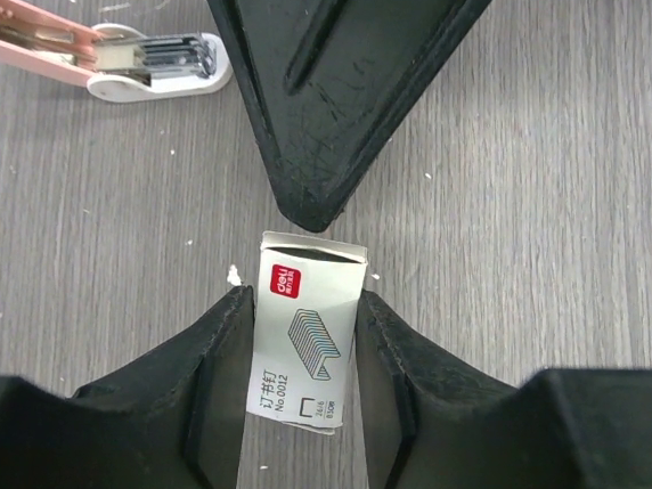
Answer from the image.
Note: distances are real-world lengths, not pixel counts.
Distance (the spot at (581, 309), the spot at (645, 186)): 57 mm
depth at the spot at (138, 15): 243 mm
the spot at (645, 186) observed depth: 203 mm
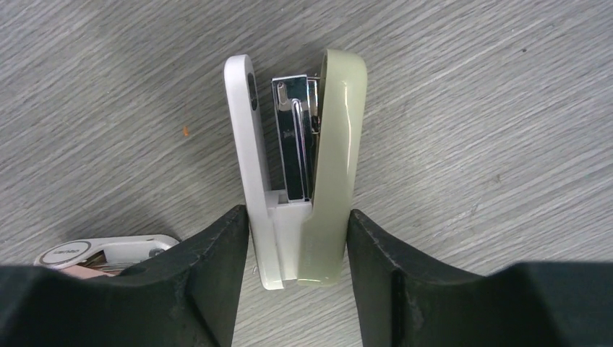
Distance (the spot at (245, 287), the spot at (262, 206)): 69 mm
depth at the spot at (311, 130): 126 mm
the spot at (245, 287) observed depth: 174 mm
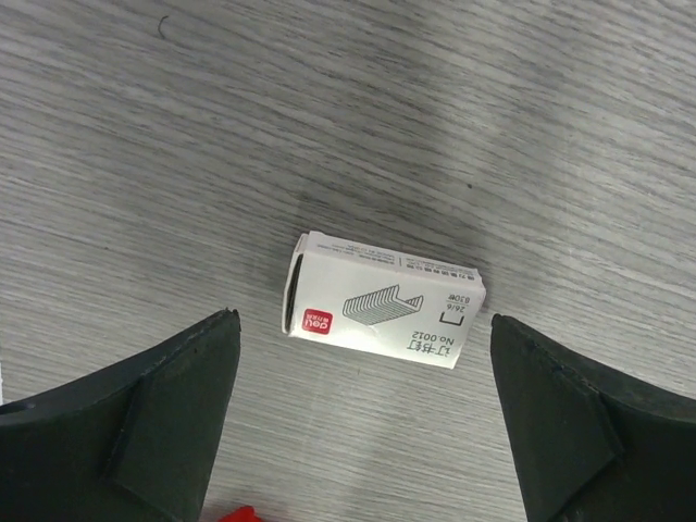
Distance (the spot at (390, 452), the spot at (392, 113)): 138 mm
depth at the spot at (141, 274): 160 mm
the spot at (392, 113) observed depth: 128 mm
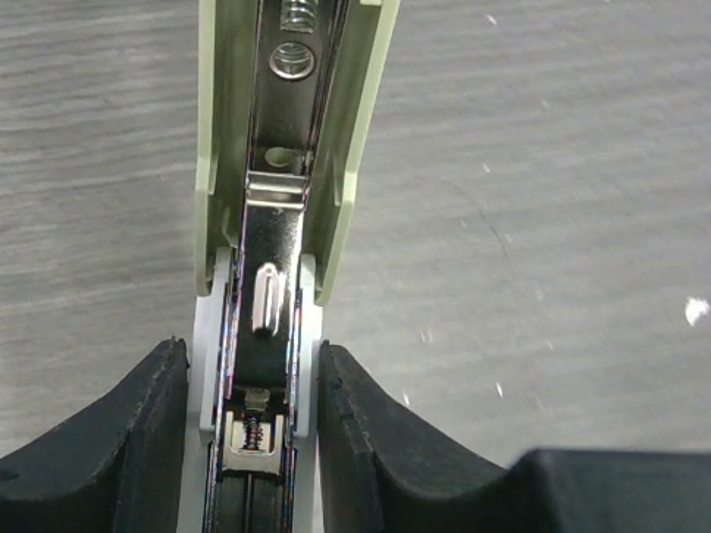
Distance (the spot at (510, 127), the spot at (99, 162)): 143 mm
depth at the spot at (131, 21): 201 mm
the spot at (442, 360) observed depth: 227 mm
